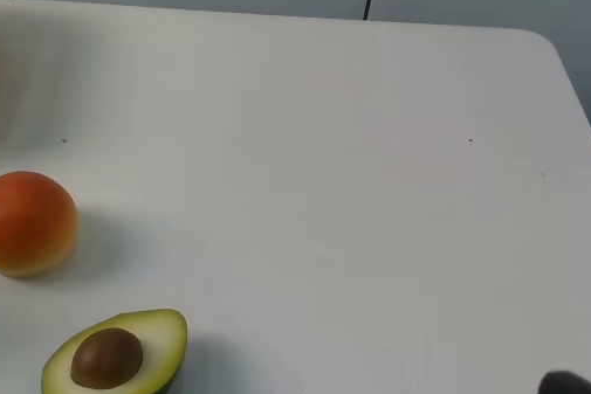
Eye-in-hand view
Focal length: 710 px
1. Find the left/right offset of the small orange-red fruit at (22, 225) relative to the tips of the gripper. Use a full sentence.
In the left-right direction, the small orange-red fruit at (22, 225) is displaced from the claw by 4.6 inches left.
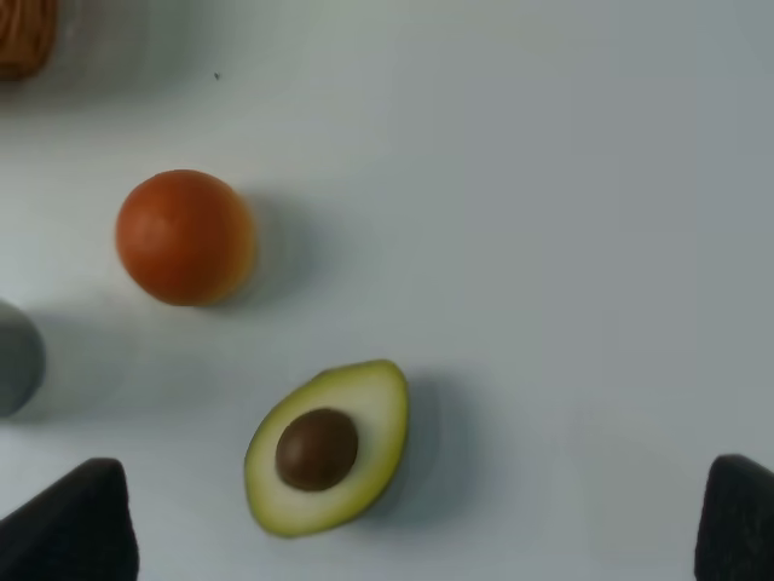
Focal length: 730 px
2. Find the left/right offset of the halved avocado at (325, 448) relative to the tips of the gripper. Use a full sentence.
In the left-right direction, the halved avocado at (325, 448) is displaced from the claw by 1.0 inches left.
